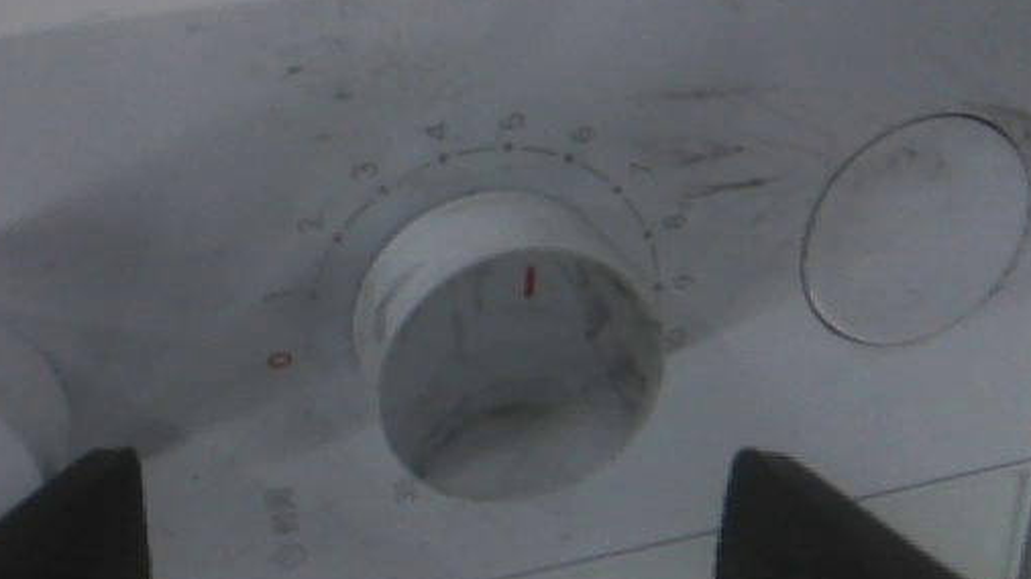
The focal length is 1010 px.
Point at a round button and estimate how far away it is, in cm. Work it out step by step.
Pixel: (917, 229)
Endpoints: (824, 323), (1010, 137)
Apparent span = sqrt((1010 - 824)^2 + (323 - 137)^2) = 263 px
Real span ≈ 3.6 cm
Distance = focal length * real span / apparent span = 1010 * 3.6 / 263 = 13.8 cm
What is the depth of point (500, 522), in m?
0.153
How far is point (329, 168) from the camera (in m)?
0.125
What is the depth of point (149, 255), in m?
0.125
